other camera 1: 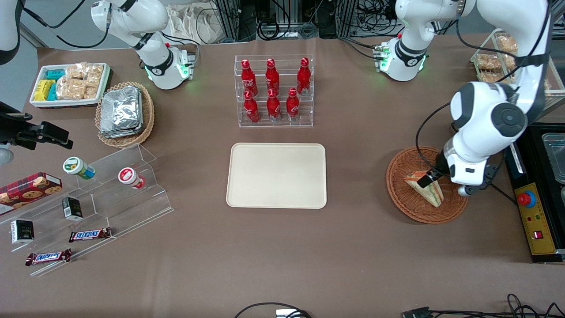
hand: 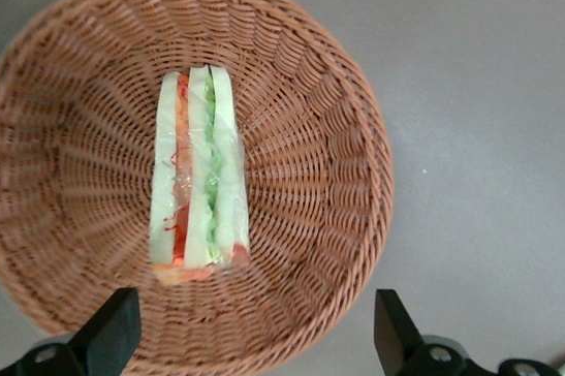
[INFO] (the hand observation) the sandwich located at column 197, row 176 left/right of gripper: left
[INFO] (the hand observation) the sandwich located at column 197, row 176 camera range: 22.9 cm
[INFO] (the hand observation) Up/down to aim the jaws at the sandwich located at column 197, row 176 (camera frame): up
